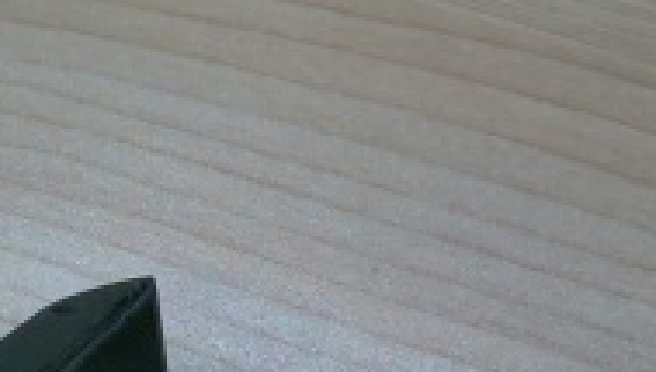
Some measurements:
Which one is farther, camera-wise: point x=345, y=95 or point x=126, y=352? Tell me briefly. Of point x=345, y=95 and point x=126, y=352, the camera is farther from point x=345, y=95.
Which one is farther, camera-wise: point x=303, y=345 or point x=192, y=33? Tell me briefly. Of point x=303, y=345 and point x=192, y=33, the camera is farther from point x=192, y=33.
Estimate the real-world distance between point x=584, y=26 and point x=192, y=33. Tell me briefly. The actual distance between point x=584, y=26 and point x=192, y=33 is close to 6.7 cm.
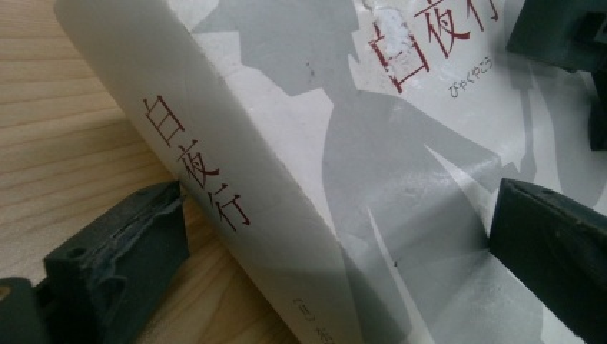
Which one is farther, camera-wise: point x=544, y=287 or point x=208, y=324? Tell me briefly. Of point x=544, y=287 and point x=208, y=324, the camera is farther from point x=208, y=324.
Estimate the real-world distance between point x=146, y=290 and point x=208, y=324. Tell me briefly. The actual distance between point x=146, y=290 and point x=208, y=324 is close to 4.0 cm.
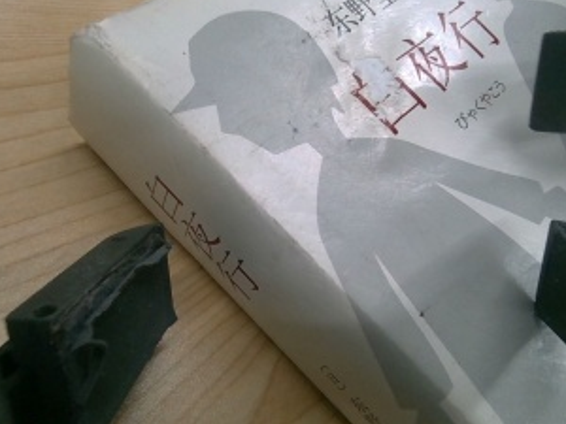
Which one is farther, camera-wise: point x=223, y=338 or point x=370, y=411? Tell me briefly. Of point x=223, y=338 and point x=370, y=411, the camera is farther from point x=223, y=338.
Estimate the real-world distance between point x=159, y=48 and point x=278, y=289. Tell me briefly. The actual distance between point x=159, y=48 and point x=278, y=289 is close to 5.8 cm.
